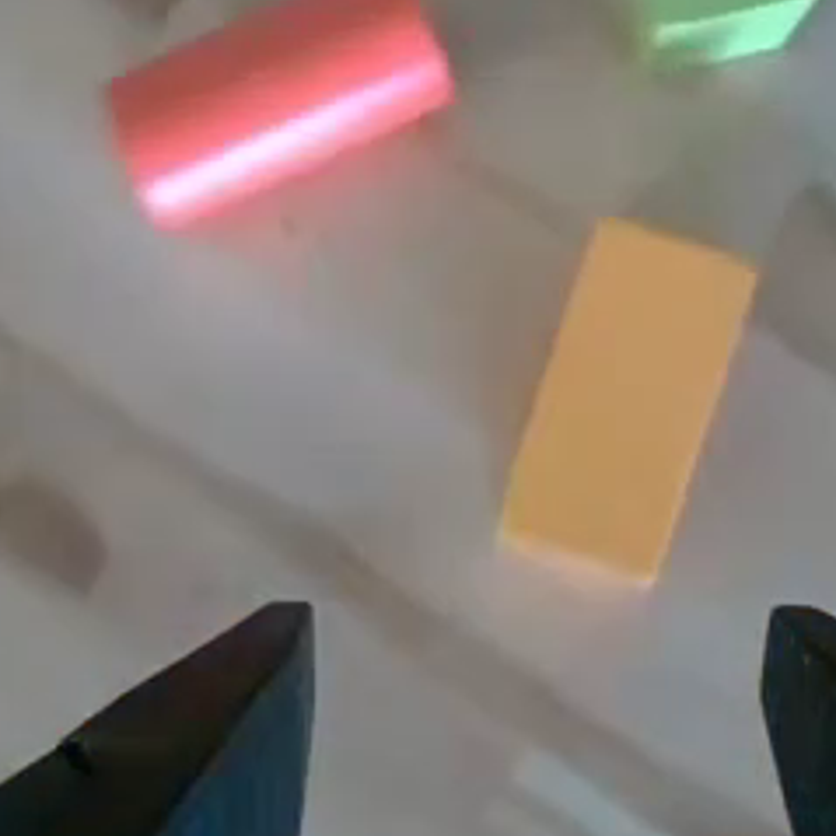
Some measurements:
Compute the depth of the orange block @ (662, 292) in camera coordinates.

200 millimeters.

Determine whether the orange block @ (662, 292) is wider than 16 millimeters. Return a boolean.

True

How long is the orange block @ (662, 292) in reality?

59 millimeters.

